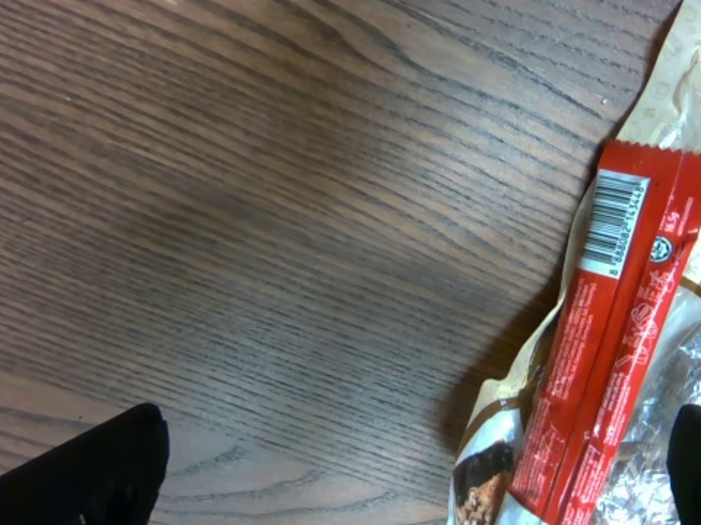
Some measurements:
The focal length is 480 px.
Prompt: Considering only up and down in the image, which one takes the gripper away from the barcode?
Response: down

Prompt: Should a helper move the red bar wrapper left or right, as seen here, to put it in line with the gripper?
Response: left

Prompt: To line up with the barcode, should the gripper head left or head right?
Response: right

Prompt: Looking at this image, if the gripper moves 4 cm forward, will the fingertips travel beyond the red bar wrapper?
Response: no

